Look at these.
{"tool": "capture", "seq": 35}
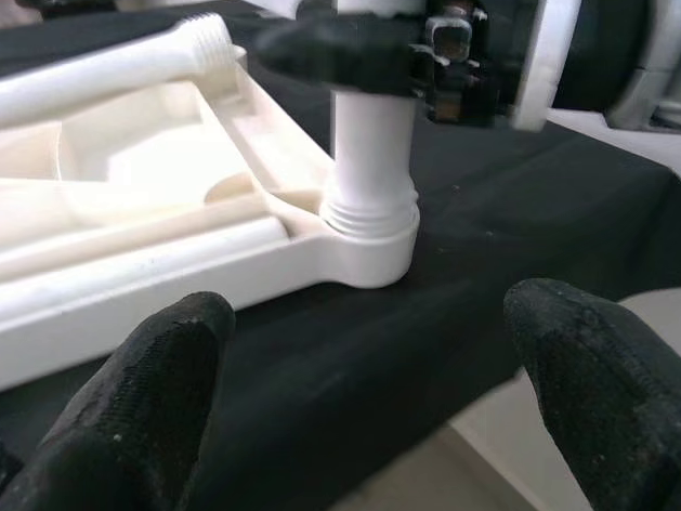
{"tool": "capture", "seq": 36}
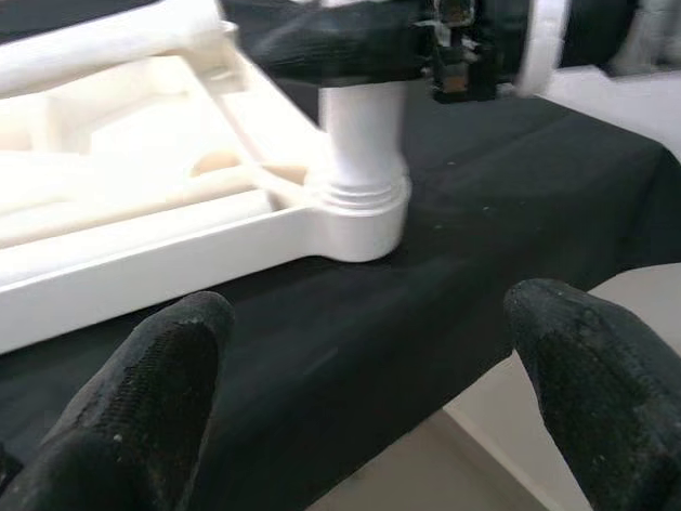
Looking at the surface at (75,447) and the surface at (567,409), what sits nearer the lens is the surface at (75,447).
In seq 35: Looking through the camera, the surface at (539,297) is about 3.1 inches away.
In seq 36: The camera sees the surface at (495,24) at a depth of 4.8 inches.
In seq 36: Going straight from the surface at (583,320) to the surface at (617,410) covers 0.5 inches.
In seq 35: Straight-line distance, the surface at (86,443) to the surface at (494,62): 4.7 inches.
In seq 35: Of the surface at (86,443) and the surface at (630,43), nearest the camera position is the surface at (86,443).
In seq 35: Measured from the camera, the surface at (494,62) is 4.5 inches away.
